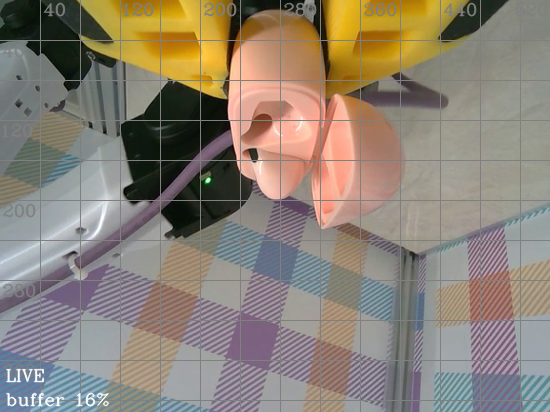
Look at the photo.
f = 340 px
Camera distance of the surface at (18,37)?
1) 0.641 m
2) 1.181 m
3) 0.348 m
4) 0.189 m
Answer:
3
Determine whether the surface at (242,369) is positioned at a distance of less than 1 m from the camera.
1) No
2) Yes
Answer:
2
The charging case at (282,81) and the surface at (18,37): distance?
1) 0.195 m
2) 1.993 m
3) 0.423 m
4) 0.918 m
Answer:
3
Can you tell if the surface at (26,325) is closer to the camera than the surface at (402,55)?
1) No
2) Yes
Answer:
1
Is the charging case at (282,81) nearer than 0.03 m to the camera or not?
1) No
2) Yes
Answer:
1
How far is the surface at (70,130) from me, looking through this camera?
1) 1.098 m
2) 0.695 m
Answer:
2
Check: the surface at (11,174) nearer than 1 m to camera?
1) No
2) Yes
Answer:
2
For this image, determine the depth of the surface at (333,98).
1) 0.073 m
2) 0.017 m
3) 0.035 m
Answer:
1
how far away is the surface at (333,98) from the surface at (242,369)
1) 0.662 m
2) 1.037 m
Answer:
1
